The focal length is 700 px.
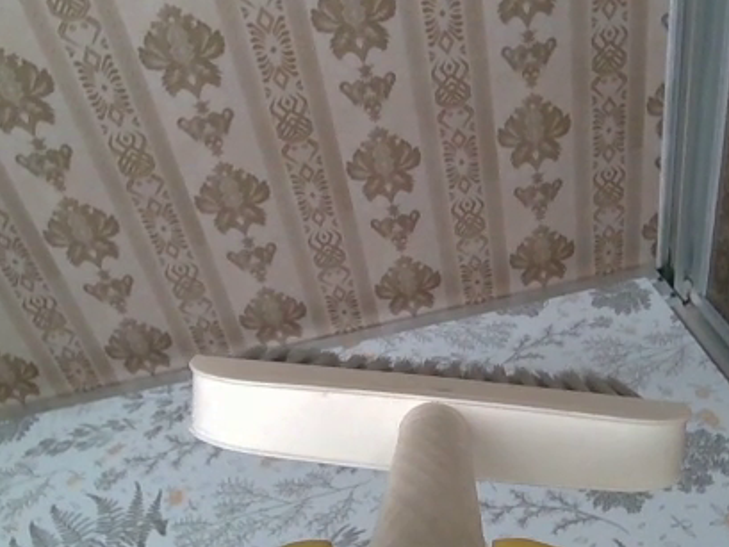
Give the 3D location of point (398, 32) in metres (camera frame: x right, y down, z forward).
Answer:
(0.029, -0.198, 0.582)

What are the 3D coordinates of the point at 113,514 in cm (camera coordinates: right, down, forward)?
(-20.6, 19.8, 57.3)

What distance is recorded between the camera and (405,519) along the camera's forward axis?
0.346 feet

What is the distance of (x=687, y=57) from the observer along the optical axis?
59.0 centimetres

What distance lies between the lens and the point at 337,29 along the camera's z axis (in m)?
0.58

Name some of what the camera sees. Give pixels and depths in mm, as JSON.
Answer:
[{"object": "brush", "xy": [434, 424], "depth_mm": 174}]

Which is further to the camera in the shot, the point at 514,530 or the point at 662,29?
the point at 662,29

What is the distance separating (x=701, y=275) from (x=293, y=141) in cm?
42.7

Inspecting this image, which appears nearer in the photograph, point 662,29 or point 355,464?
point 355,464

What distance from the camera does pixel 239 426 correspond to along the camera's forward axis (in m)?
0.21

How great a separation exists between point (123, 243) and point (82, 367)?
15.9 cm

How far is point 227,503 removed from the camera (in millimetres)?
557

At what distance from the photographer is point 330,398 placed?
0.654 feet

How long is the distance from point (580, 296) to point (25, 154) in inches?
20.52

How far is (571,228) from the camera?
69.7cm

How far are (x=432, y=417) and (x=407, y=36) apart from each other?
46.5 cm

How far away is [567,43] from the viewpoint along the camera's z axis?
0.60 metres

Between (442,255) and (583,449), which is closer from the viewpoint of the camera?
(583,449)
